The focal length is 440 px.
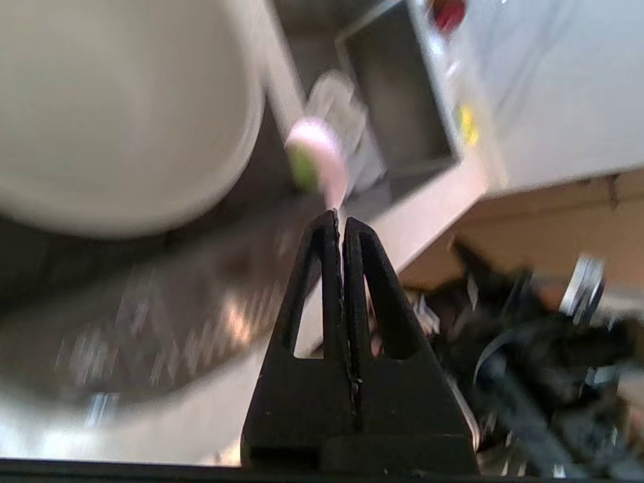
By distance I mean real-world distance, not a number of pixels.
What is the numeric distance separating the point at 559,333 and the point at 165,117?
1.342 feet

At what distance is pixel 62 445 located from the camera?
1.003ft

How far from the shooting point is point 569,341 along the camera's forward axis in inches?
17.20

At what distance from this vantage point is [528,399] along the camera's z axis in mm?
465

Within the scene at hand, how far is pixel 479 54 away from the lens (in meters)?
0.885

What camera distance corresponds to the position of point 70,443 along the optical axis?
30.8cm

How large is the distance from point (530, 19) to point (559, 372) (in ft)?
2.375

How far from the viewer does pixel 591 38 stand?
2.824ft

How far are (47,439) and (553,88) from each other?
3.377ft

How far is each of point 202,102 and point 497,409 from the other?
426 mm

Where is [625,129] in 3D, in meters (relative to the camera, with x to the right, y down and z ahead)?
(0.598, -0.222, 0.900)

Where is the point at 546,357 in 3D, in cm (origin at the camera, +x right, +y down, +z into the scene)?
(22.2, 11.6, 44.4)

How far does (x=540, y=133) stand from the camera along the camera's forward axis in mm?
981

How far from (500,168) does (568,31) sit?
291 mm

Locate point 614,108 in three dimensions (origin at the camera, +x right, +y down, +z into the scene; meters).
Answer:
(0.573, -0.262, 0.894)

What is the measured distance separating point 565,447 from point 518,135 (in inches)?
28.42

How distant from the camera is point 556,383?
0.445 m

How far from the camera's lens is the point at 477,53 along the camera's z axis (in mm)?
883
